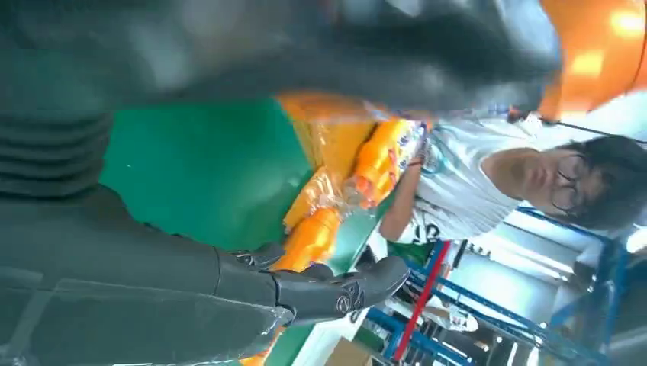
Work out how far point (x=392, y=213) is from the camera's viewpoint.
101.0 centimetres
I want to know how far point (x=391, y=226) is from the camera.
100.9 centimetres
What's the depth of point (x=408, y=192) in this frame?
100.4 centimetres
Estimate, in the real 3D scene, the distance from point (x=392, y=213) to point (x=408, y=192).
8.1 centimetres
